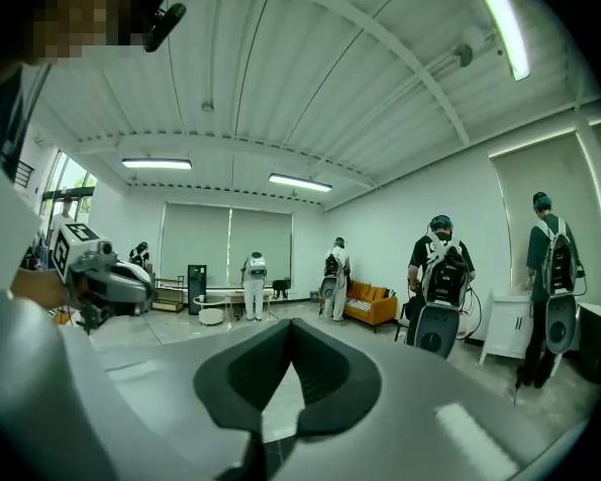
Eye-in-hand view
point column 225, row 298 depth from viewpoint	2.9 m
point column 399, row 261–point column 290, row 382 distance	2.7 m
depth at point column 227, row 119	1.5 m
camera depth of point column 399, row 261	2.7 m
